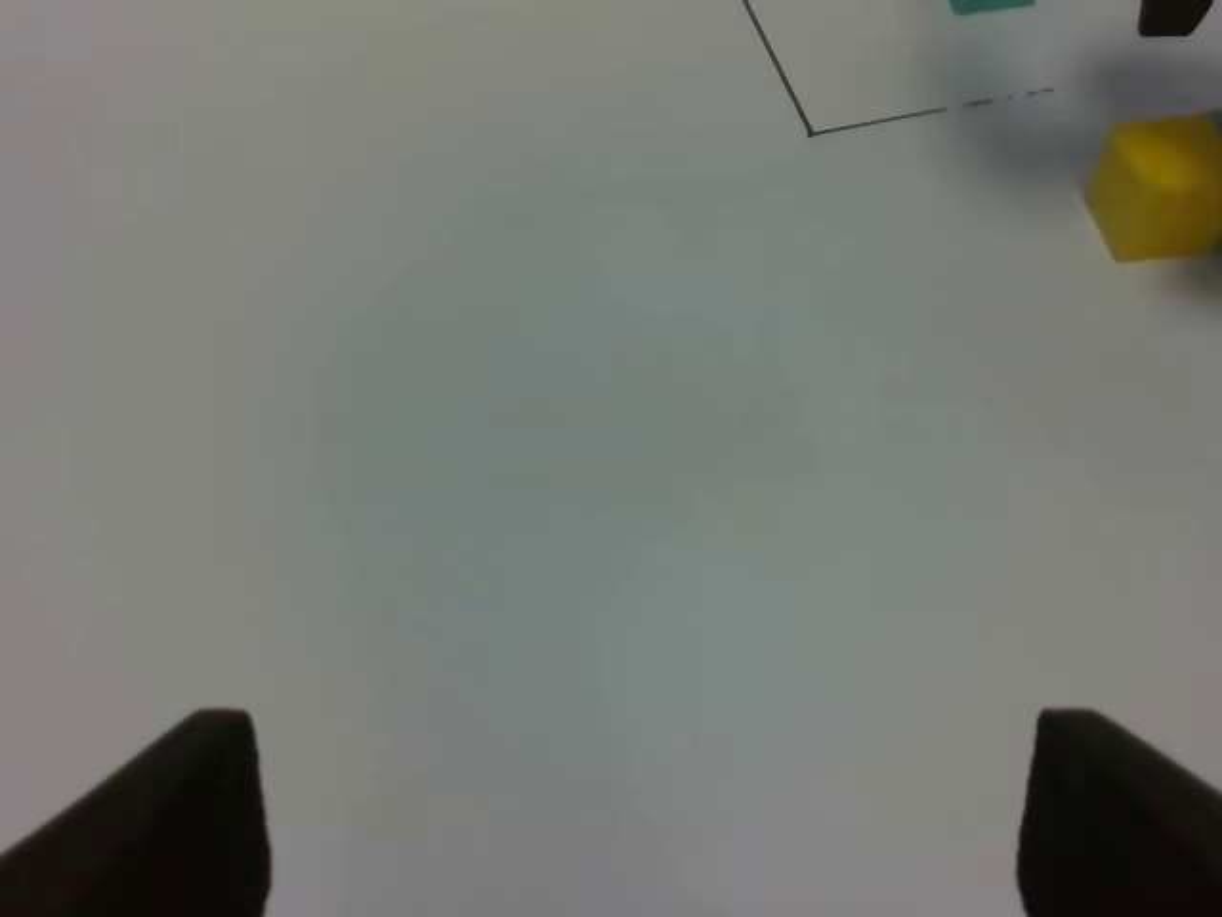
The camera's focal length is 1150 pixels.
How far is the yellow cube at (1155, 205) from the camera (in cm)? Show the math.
Real span ~ 5.7 cm
Edges: (1149, 119), (1159, 258)
Span in the image = sqrt((1159 - 1149)**2 + (258 - 119)**2) = 139 px
Depth = focal length * real span / span in the image = 1150 * 5.7 / 139 = 47.2 cm
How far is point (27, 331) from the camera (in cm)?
46.7
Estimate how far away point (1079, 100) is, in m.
0.563
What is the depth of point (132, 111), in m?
0.561
